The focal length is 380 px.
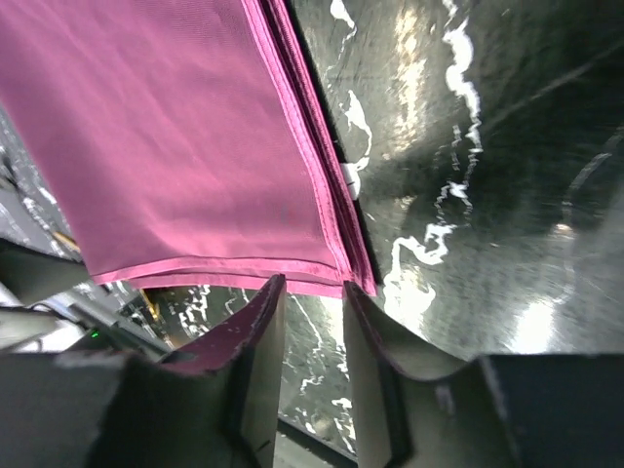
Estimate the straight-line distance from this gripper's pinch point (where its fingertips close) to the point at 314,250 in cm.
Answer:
3.8

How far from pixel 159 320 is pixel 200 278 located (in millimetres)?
164

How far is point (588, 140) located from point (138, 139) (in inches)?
8.75

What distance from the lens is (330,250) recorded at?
0.572 feet

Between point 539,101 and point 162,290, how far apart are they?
329 millimetres

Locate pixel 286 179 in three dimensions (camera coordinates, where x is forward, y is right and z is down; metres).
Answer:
(0.176, -0.014, -0.027)

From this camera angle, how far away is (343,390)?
257 mm

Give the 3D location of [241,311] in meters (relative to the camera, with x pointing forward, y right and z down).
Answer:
(0.108, -0.021, 0.021)

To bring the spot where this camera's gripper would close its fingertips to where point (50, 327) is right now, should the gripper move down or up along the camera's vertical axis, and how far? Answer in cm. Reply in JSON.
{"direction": "down", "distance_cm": 4.3}

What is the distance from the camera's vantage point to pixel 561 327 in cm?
13.8

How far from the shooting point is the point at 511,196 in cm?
12.3

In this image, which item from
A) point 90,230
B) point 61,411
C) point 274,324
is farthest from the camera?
point 90,230

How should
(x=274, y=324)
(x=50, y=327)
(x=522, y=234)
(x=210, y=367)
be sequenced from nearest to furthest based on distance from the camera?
1. (x=210, y=367)
2. (x=274, y=324)
3. (x=522, y=234)
4. (x=50, y=327)

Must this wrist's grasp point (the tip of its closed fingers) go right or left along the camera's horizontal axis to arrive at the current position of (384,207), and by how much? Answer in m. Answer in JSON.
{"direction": "right", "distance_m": 0.029}

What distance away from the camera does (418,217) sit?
14.8cm

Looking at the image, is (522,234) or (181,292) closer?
(522,234)

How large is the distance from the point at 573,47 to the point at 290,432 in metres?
0.373

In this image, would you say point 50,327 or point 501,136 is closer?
point 501,136

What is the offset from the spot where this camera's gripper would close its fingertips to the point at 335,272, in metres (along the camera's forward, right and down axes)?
(0.033, 0.011, -0.003)

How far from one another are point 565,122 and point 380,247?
8.3cm

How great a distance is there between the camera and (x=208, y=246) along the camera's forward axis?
0.796ft

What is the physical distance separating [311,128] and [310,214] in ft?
0.134

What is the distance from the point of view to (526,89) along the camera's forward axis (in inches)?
4.11

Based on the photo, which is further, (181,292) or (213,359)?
(181,292)

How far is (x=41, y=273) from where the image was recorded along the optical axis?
31.4cm

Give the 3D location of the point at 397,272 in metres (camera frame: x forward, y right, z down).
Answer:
(0.170, 0.036, 0.015)

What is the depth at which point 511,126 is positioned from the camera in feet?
0.367
